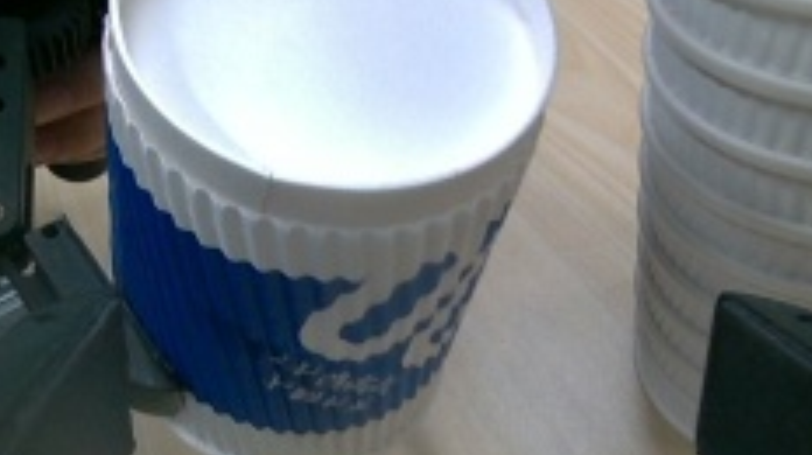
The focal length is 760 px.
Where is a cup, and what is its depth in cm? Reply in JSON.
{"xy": [330, 180], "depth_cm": 8.9}
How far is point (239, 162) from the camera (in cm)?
8.7
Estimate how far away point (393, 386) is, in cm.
12.7
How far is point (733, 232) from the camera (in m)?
0.144
